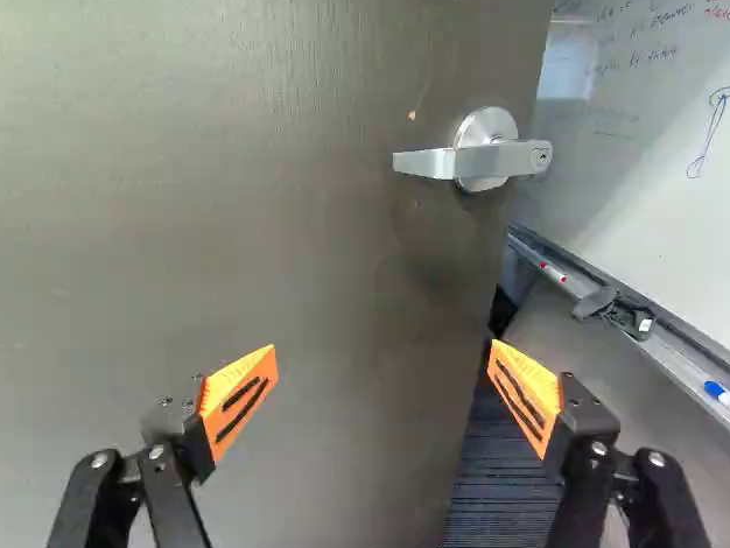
spatial distance the whiteboard near (648, 134) to the silver lever handle near (474, 161): 64.3 cm
the spot at pixel (364, 464) z-depth: 43.7 cm
the spot at pixel (495, 213) depth (from camera): 34.8 cm
nearer to lens (the silver lever handle near (474, 161) / the whiteboard near (648, 134)): the silver lever handle
the spot at pixel (401, 240) distance from lens: 30.6 cm
farther from camera (the spot at pixel (526, 413) vs the spot at pixel (589, 77)): the spot at pixel (589, 77)
more distant: the spot at pixel (279, 436) or the spot at pixel (694, 378): the spot at pixel (694, 378)
